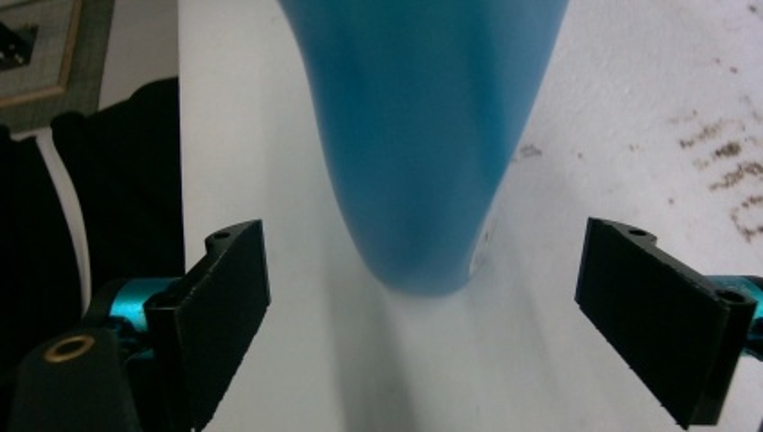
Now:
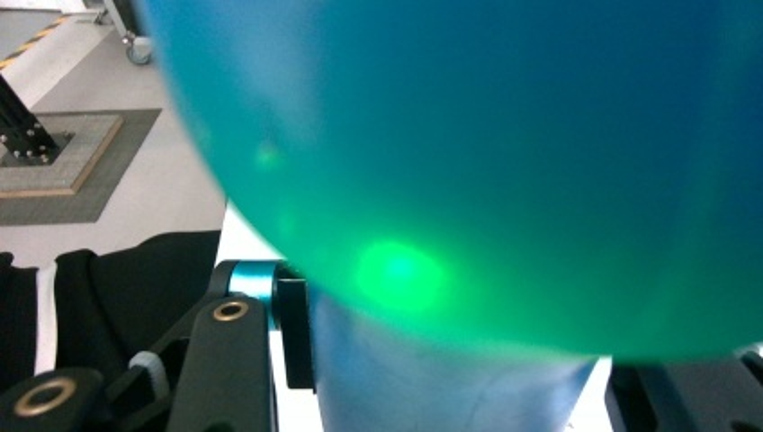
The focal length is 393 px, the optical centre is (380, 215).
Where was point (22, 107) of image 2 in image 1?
out of view
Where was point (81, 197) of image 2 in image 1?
[73, 93]
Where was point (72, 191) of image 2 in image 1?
[62, 89]
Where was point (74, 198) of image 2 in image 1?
[66, 96]
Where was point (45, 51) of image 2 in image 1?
out of view
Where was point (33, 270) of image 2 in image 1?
[32, 139]
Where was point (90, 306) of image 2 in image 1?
[95, 160]
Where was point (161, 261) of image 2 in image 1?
[148, 111]
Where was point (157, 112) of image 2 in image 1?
out of view
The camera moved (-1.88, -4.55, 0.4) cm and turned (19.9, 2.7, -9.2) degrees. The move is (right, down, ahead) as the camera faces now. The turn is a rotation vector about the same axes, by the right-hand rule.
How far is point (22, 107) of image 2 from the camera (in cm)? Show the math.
In image 1: out of view, so can't triangulate
Depth by eye ≈ 125.6 cm
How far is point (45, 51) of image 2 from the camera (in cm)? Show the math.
In image 1: out of view, so can't triangulate
Depth by eye ≈ 193.3 cm
